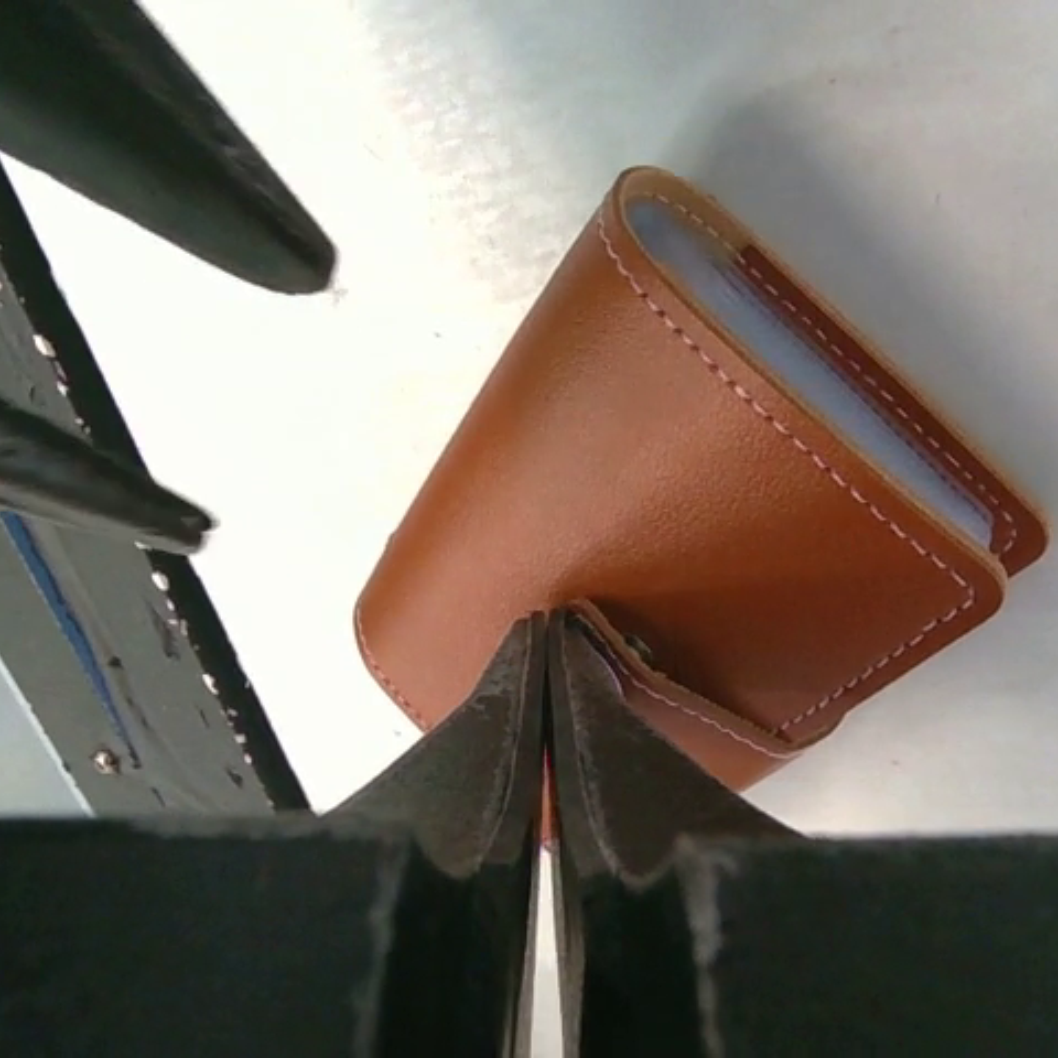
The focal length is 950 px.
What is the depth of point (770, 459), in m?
0.115
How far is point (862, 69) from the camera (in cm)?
11.4
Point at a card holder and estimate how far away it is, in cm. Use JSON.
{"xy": [704, 479], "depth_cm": 12.1}
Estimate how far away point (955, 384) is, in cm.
12.6
